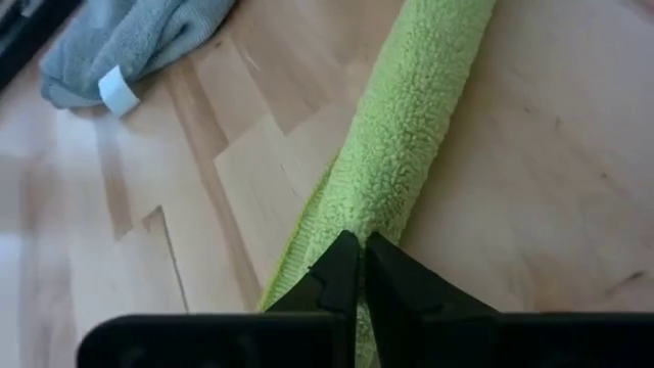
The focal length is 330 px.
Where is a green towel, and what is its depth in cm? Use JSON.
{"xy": [366, 192], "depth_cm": 11.5}
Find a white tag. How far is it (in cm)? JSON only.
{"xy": [119, 98], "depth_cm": 22.0}
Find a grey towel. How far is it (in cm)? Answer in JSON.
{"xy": [135, 35], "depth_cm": 21.1}
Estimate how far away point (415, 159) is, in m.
0.118
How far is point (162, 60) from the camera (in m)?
0.222
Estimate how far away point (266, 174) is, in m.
0.167
